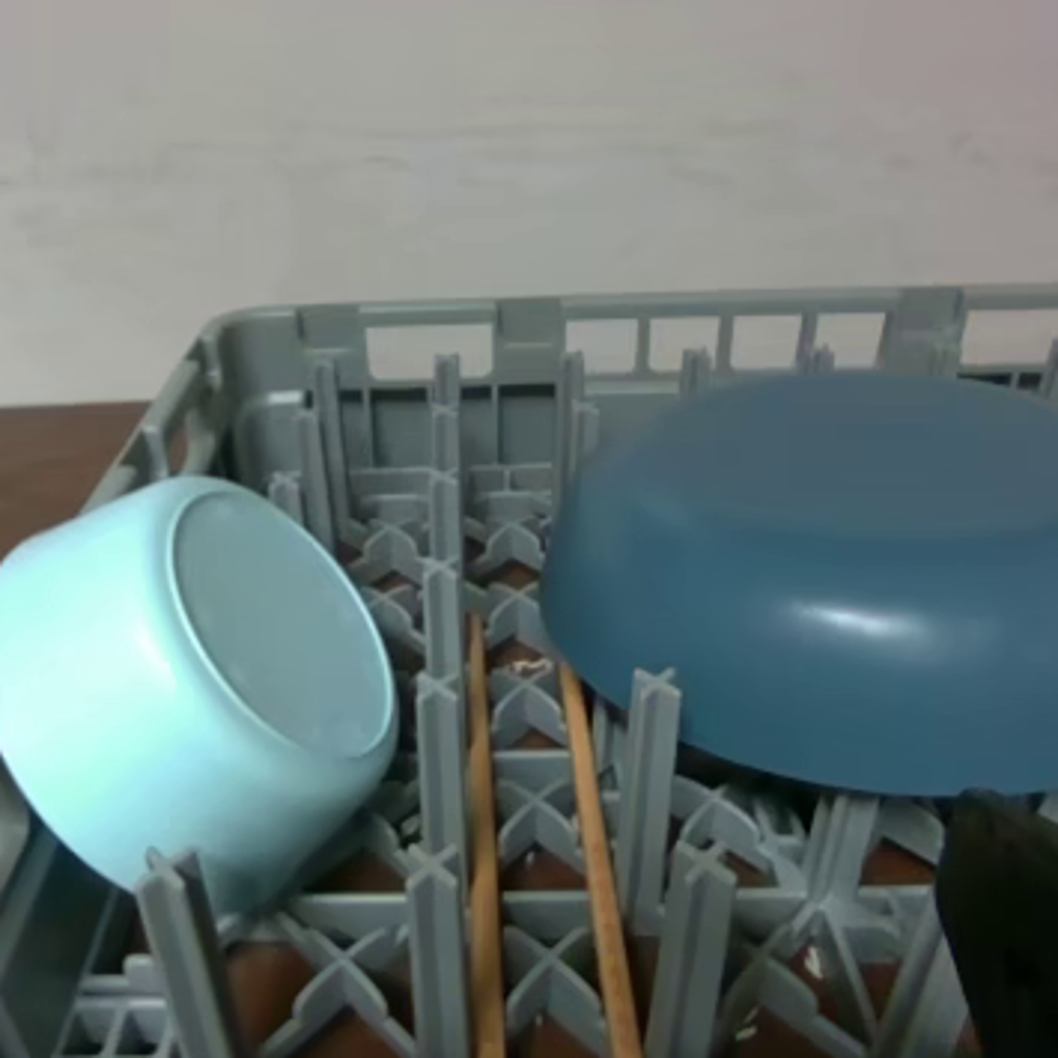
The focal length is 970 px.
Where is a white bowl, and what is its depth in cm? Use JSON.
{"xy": [189, 692], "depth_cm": 21.6}
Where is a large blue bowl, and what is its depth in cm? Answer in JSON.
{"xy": [910, 561], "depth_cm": 23.7}
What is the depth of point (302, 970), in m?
0.259
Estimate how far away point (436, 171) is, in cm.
56.0
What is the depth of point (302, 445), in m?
0.469
